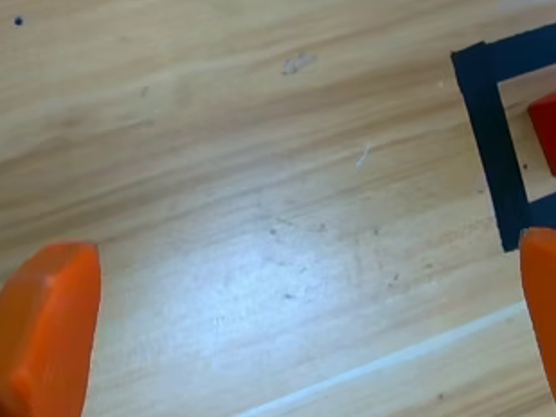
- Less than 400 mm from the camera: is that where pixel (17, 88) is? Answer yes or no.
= Yes
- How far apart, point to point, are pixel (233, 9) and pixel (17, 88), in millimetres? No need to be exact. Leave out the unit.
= 100
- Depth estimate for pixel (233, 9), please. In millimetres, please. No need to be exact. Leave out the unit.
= 318
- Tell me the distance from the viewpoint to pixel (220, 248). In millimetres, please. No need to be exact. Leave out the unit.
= 319
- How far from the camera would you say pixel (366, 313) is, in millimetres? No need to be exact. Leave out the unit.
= 338
